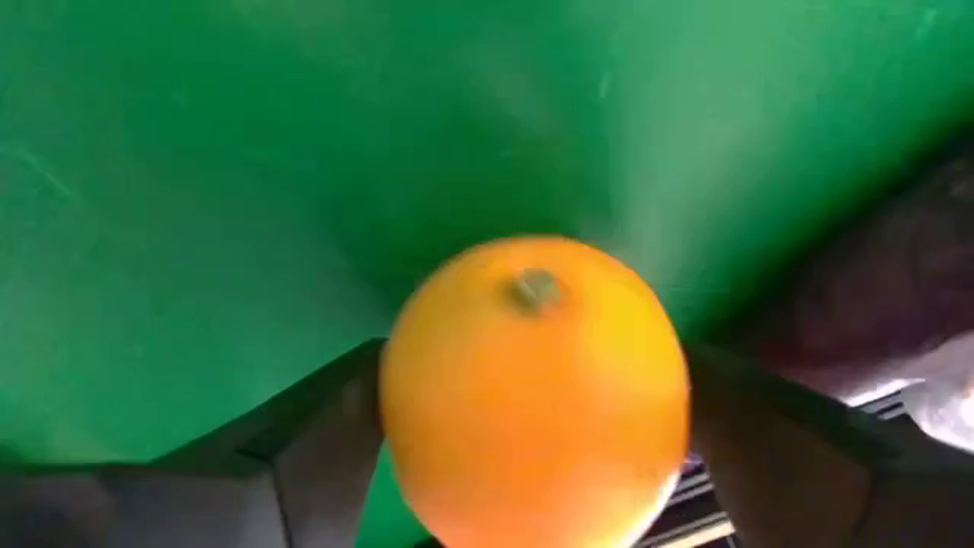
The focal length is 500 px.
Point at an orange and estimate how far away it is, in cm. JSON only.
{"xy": [533, 387], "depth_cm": 7.6}
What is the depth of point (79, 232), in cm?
9.0
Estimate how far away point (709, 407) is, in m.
0.09
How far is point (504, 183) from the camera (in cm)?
9.9
